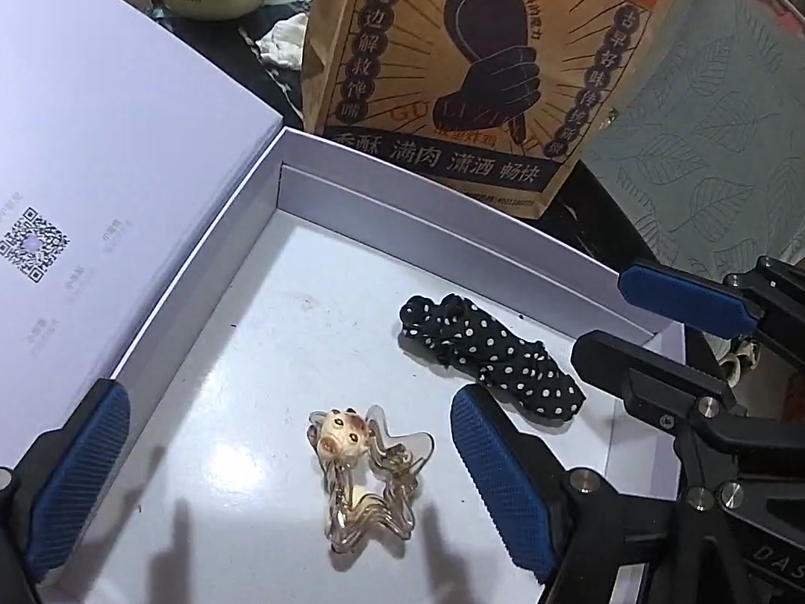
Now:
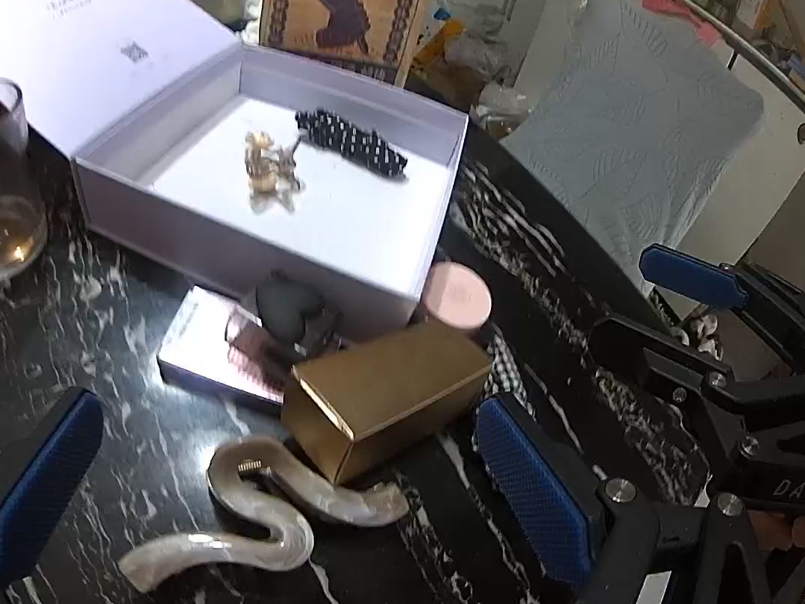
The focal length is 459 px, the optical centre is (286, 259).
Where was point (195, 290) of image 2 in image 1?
out of view
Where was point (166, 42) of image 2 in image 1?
[111, 182]
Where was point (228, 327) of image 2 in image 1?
out of view
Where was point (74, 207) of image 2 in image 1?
hidden
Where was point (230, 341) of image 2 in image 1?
out of view
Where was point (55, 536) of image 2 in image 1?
out of view
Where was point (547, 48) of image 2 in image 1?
hidden
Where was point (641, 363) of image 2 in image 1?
on the gripper
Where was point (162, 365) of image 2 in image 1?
out of view
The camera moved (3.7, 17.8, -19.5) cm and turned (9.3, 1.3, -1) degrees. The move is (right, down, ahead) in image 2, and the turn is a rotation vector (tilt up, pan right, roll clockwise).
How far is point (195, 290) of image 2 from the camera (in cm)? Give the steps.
In image 1: out of view, so can't triangulate
Estimated depth: about 25.8 cm
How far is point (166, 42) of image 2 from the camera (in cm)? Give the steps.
In image 1: (111, 182)
Lens distortion: too large to triangulate
Estimated depth: about 34.4 cm
